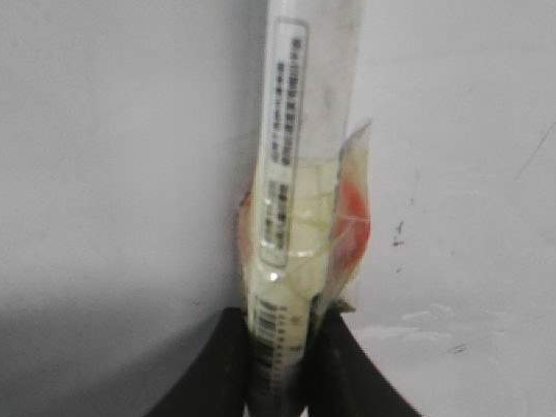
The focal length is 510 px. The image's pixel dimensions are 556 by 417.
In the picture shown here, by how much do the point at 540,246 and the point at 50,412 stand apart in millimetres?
132

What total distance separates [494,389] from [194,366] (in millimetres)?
102

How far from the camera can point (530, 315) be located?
13.9 centimetres

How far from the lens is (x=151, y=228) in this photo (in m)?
0.12

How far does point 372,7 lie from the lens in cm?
10.2

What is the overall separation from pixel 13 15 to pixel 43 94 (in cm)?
1.5

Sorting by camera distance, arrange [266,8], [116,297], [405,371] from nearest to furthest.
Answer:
[266,8]
[116,297]
[405,371]

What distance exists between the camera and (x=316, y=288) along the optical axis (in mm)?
100

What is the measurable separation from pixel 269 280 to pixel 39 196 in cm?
5.3

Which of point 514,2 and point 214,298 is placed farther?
point 214,298

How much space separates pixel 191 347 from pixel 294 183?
0.203 ft

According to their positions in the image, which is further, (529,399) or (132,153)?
(529,399)

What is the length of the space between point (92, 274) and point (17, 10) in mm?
57

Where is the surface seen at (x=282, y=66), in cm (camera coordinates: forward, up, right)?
(8.2, 2.3, 0.1)

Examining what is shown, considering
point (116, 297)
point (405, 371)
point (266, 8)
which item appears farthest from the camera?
point (405, 371)

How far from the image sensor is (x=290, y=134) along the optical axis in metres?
0.09

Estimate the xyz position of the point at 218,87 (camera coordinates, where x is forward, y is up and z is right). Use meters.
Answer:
(0.105, 0.025, -0.012)

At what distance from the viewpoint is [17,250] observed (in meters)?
0.11

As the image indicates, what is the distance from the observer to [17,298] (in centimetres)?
11.9

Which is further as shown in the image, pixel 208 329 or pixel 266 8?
pixel 208 329

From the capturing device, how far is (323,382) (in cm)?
9.3

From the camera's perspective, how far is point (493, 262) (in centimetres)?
13.0

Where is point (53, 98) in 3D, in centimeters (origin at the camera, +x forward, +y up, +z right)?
(10.2, 2.2, -4.5)
